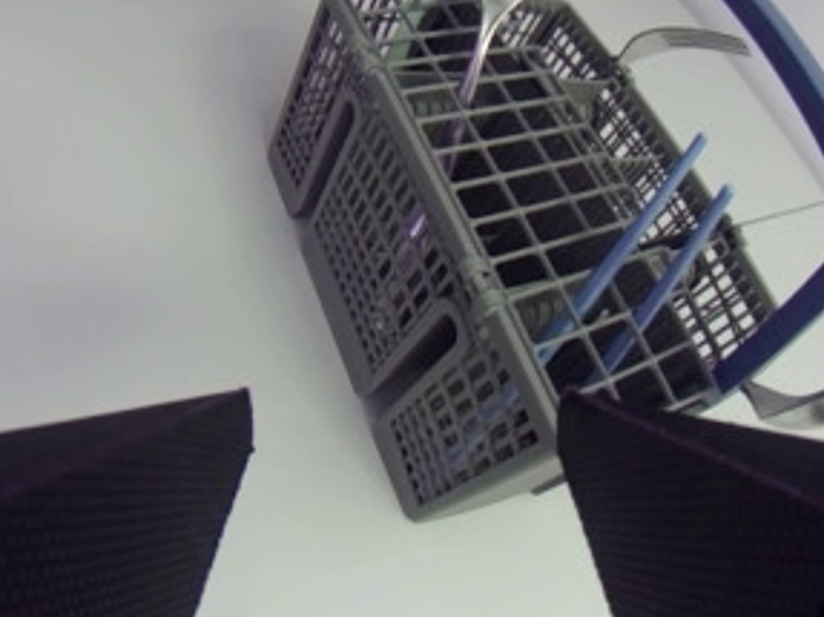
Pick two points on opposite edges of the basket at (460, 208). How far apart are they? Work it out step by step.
Physical size ~ 18.2 cm
Opposite edges: (317, 288), (657, 121)
Apparent size = sqrt((657 - 317)**2 + (288 - 121)**2) = 379 px
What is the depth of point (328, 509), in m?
0.25
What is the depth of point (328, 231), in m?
0.29
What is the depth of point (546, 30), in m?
0.36
